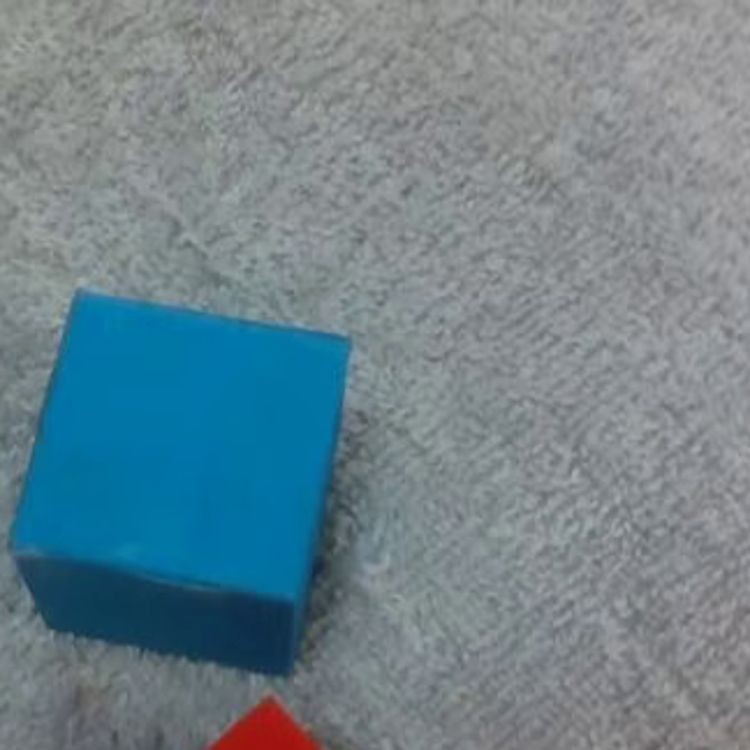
estimated width of the solid blue cube near (179, 468): 3.8 cm
